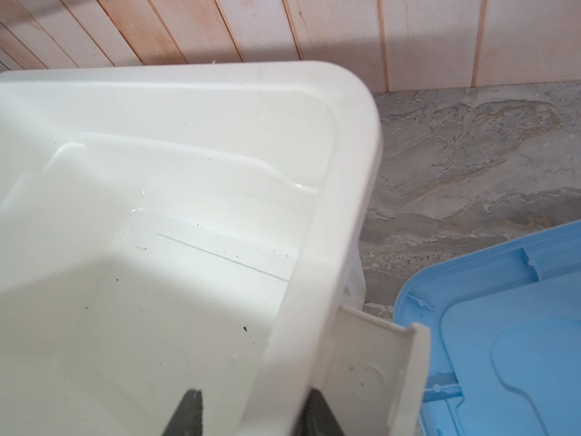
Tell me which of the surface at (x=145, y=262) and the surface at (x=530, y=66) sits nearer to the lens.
the surface at (x=530, y=66)
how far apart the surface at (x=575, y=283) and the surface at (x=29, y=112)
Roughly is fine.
approximately 41 cm
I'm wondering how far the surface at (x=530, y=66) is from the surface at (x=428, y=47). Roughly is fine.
approximately 7 cm
